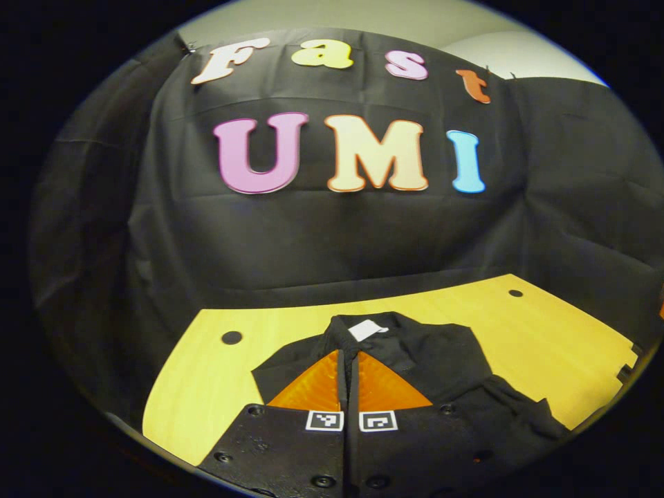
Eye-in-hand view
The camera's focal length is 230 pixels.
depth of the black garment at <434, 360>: 298 millimetres
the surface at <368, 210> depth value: 661 millimetres
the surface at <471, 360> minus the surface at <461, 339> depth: -68 millimetres
